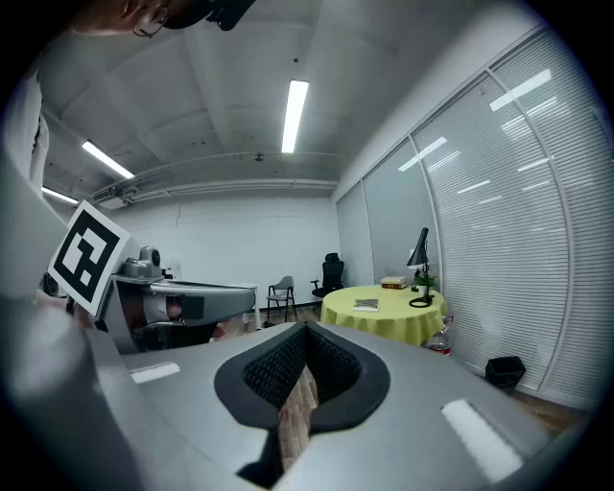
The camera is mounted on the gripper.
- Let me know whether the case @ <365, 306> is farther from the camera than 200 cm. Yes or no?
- No
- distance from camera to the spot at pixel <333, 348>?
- Roughly 7.4 cm
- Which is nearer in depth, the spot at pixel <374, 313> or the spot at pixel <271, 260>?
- The spot at pixel <374, 313>
